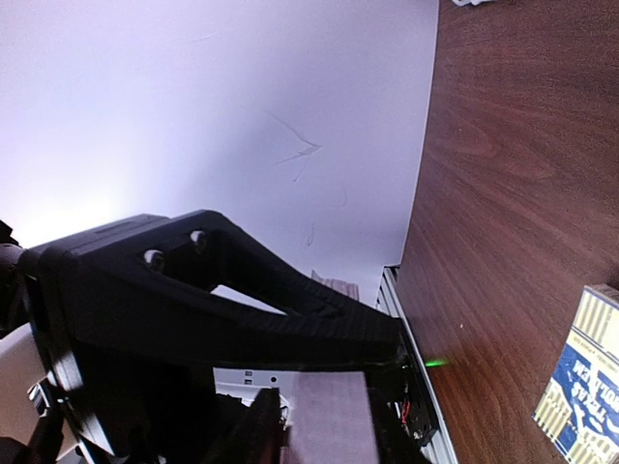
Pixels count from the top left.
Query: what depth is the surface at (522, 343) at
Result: around 7.8 in
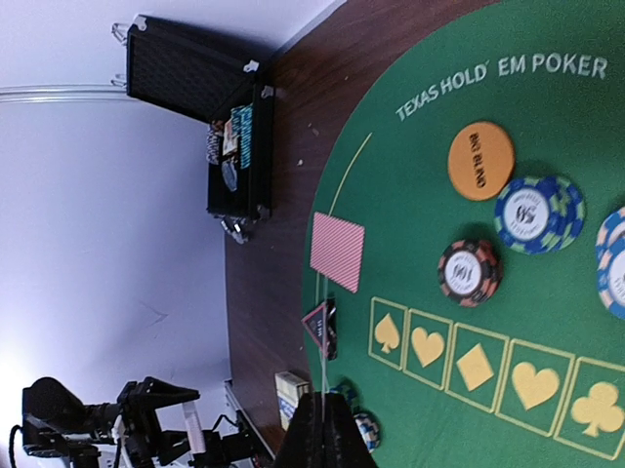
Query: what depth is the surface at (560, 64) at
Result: around 5.3 in
